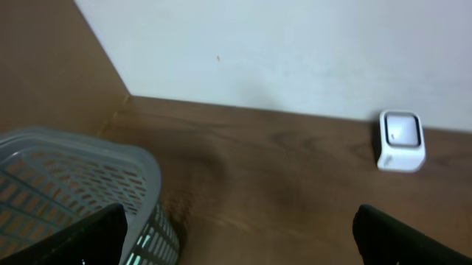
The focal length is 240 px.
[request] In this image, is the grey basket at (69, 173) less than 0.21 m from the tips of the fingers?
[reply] Nope
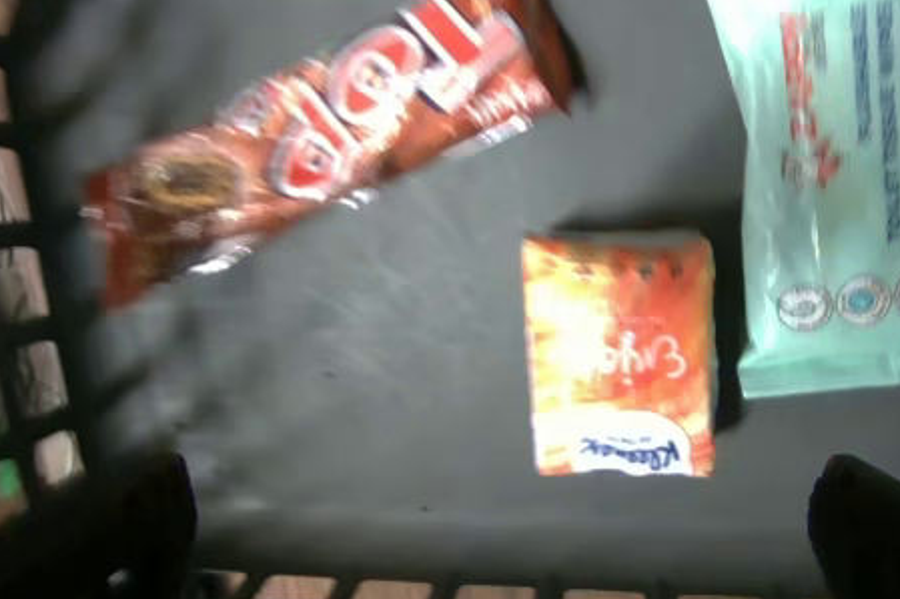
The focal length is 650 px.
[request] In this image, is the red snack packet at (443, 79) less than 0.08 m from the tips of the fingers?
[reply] Nope
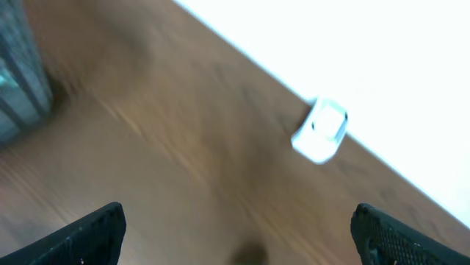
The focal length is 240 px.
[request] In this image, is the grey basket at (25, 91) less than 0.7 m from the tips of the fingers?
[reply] Yep
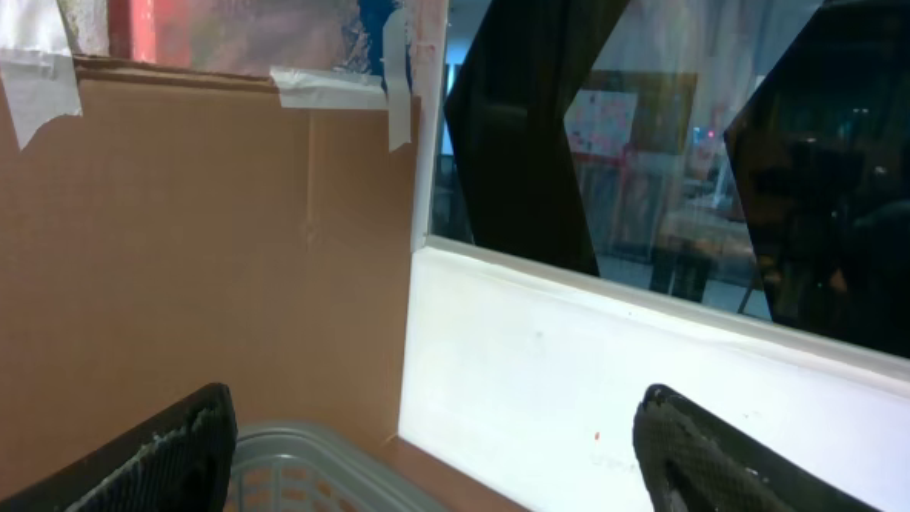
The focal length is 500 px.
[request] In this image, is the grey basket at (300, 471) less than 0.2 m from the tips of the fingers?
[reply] Nope
